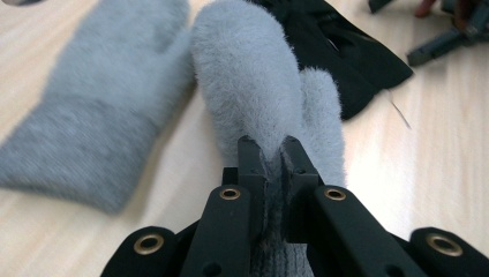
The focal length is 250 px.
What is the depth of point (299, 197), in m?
0.080
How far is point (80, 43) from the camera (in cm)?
17.6
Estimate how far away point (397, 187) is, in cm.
18.5
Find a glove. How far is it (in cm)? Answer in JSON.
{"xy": [333, 47], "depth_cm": 23.4}
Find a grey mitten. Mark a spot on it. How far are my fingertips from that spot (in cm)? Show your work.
Where the fingertips would meet: pixel (265, 155), depth ~ 11.4 cm
Grey mitten: pixel (75, 150), depth ~ 14.1 cm
Ahead = object depth - fingertip depth = 14.1 - 11.4 = 2.7 cm
Right of the fingertips ~ -10.5 cm
Down from the fingertips ~ -0.1 cm
Straight-line distance = sqrt(ahead**2 + right**2 + down**2) = sqrt(2.7**2 + (-10.5)**2 + (-0.1)**2) = 10.8 cm
